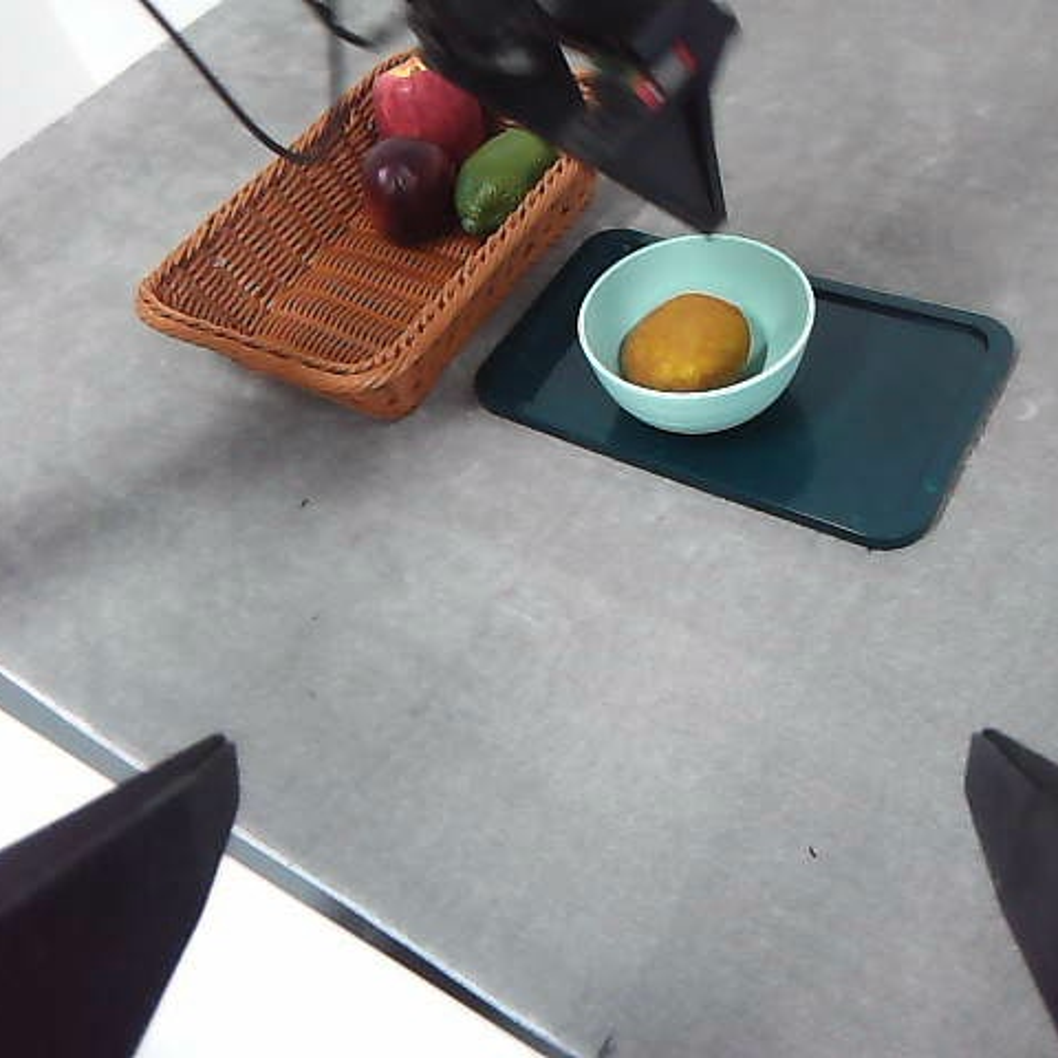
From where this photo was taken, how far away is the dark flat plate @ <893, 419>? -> 0.516m.
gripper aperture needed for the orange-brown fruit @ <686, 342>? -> 0.067m.
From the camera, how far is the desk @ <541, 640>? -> 0.472m.
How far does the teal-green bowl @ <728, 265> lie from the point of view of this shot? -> 0.543m.
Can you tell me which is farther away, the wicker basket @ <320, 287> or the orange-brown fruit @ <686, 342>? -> The wicker basket.
